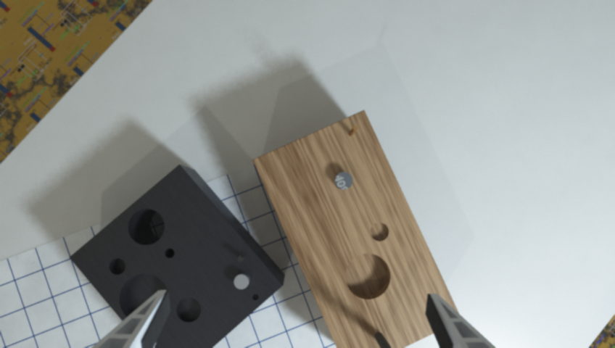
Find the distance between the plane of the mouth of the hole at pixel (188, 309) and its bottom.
10 mm.

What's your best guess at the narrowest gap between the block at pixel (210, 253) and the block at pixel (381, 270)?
21 mm.

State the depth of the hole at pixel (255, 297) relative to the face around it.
4 mm.

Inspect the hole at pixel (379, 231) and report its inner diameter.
16 mm.

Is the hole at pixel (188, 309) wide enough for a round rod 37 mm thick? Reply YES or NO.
NO.

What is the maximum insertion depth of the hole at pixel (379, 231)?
6 mm.

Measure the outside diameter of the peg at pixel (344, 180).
15 mm.

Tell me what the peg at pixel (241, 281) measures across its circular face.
13 mm.

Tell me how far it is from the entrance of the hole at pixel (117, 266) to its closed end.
12 mm.

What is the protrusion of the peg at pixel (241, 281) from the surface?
10 mm.

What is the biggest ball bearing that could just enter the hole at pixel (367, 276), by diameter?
39 mm.

